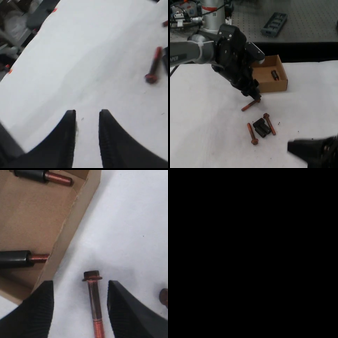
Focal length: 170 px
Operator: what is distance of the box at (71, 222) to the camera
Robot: It's 16.1 centimeters away.
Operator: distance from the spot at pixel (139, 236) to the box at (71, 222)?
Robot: Somewhere around 7.7 centimeters.
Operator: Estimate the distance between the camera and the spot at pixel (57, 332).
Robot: That's 17.4 centimeters.
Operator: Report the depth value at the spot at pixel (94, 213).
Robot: Around 19.5 centimeters.
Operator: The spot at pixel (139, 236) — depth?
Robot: It's about 18.9 centimeters away.
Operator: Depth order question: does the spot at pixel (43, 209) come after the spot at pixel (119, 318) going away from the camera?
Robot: Yes.
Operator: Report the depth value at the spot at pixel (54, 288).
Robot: It's about 18.1 centimeters away.
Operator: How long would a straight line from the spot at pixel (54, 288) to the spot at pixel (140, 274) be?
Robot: Best guess: 9.1 centimeters.
